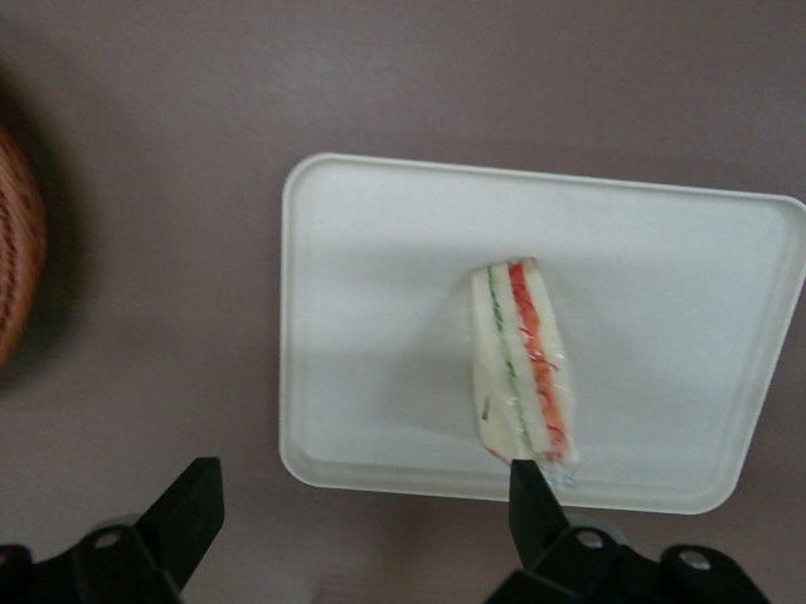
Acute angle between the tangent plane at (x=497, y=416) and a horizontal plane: 71 degrees
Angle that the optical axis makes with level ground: 74 degrees
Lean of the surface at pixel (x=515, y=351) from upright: 44 degrees
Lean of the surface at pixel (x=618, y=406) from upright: 90 degrees
